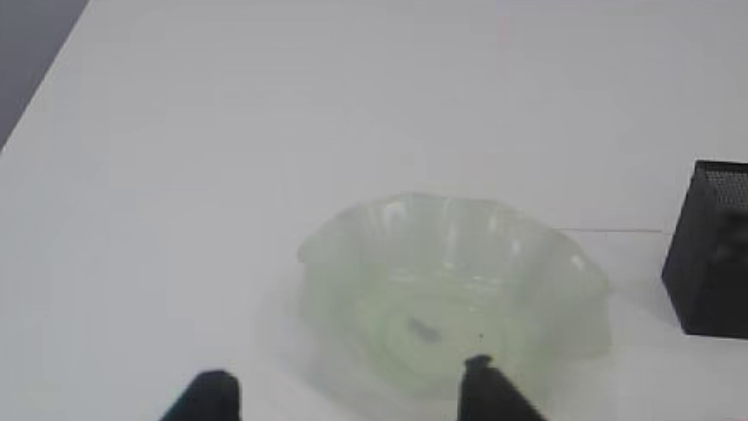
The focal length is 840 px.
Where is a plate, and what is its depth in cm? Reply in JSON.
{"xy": [349, 244], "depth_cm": 61.9}
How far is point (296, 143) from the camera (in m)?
0.817
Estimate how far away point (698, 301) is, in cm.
60.5
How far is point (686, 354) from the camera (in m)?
0.600
